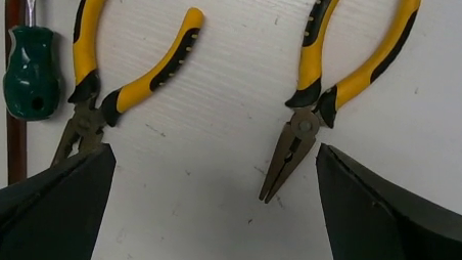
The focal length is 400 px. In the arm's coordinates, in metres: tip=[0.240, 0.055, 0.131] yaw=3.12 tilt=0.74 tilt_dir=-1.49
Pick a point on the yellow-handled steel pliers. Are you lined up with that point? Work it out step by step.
Yellow-handled steel pliers: pixel (316, 110)
Spot straight below the gripper: (238, 105)
Gap right in the picture ~ 0.050 m
Gap up in the picture ~ 0.000 m
Picture right, in the arm's axes = (cos(yaw), sin(yaw)) = (cos(3.12), sin(3.12)) = (-1.000, 0.022)
Picture up, in the arm's axes = (-sin(yaw), cos(yaw)) = (-0.022, -1.000)
Move = gap right * picture right + gap up * picture up = 0.050 * (-1.000, 0.022) + 0.000 * (-0.022, -1.000) = (-0.050, 0.001) m
Goal = tip + move = (0.240, 0.055) + (-0.050, 0.001) = (0.190, 0.056) m
Distance to move = sqrt((-0.050)**2 + 0.001**2) = 0.050 m
Lined up (within 0.02 m)? 0.050 >= 0.02, so no
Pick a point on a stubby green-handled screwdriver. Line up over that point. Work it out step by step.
Stubby green-handled screwdriver: pixel (32, 84)
Spot straight below the gripper: (238, 105)
Gap right in the picture ~ -0.126 m
Gap up in the picture ~ 0.015 m
Picture right, in the arm's axes = (cos(yaw), sin(yaw)) = (cos(3.12), sin(3.12)) = (-1.000, 0.022)
Picture up, in the arm's axes = (-sin(yaw), cos(yaw)) = (-0.022, -1.000)
Move = gap right * picture right + gap up * picture up = -0.126 * (-1.000, 0.022) + 0.015 * (-0.022, -1.000) = (0.126, -0.018) m
Goal = tip + move = (0.240, 0.055) + (0.126, -0.018) = (0.366, 0.037) m
Distance to move = sqrt(0.126**2 + (-0.018)**2) = 0.127 m
Already lined up (within 0.02 m)? 0.127 >= 0.02, so no
